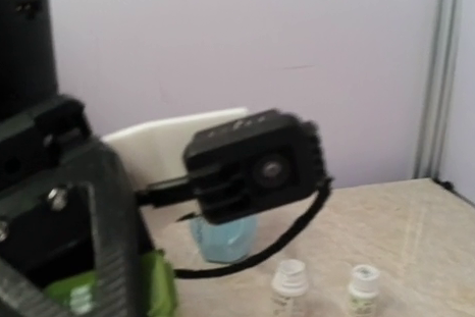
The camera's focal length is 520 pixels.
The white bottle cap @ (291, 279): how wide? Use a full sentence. From the image, the width of the white bottle cap @ (291, 279) is estimated at 1.1 inches.
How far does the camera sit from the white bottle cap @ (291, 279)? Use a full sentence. Seen from the camera, the white bottle cap @ (291, 279) lies at a depth of 18.4 inches.
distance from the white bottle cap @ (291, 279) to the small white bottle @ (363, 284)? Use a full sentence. In the real scene, the white bottle cap @ (291, 279) and the small white bottle @ (363, 284) are separated by 2.7 inches, point to point.
